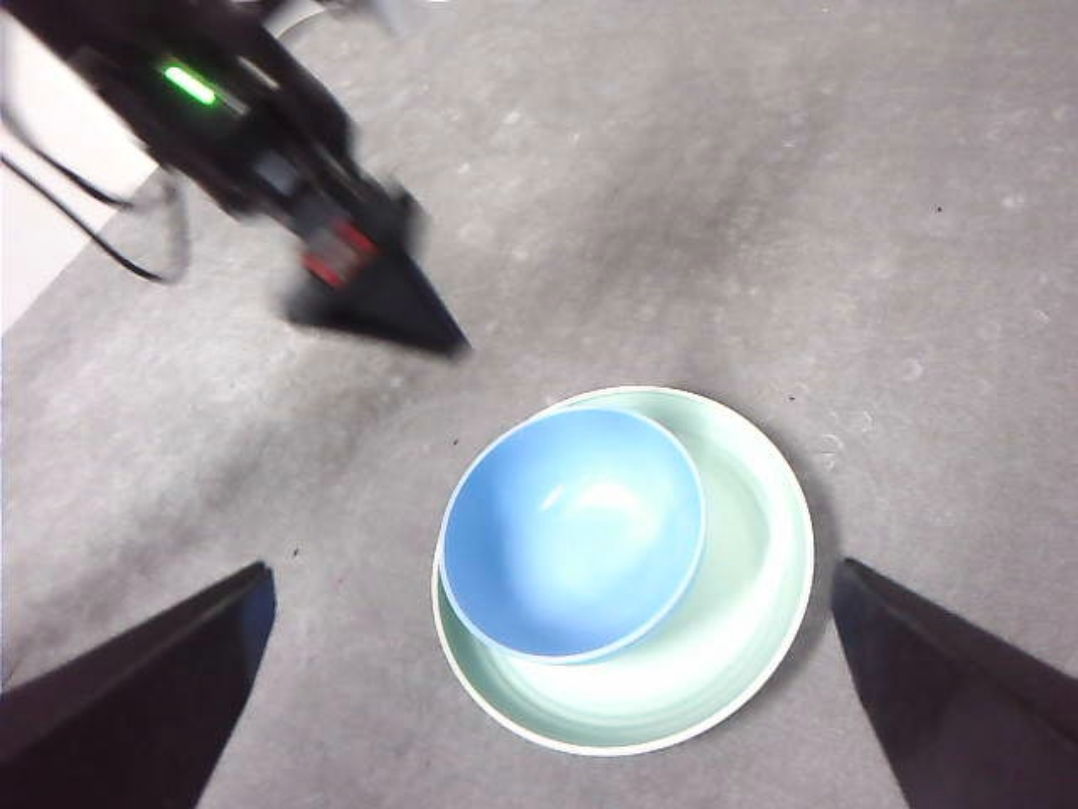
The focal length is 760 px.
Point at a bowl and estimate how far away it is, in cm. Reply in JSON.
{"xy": [571, 530], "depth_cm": 42.5}
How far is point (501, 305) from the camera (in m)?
0.546
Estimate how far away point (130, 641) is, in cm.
9.5
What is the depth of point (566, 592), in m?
0.403
